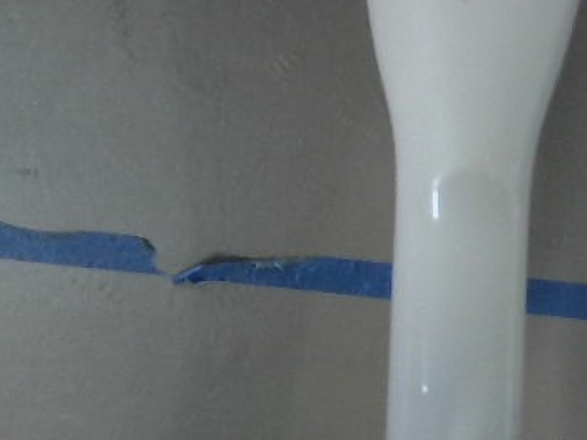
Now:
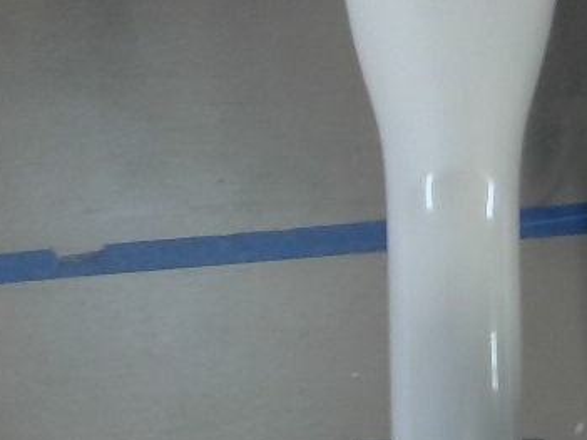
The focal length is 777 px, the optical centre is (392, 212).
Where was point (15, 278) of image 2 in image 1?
out of view
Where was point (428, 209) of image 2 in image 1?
moved
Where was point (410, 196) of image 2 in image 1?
moved
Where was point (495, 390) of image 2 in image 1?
moved
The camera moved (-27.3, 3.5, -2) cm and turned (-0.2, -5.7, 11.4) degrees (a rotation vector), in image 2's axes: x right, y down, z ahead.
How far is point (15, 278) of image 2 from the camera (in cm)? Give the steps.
Match in image 1: out of view, so can't triangulate
Estimated depth ~ 24.4 cm
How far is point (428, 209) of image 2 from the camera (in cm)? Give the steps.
Match in image 1: it moved, so can't triangulate
Estimated depth ~ 13.2 cm
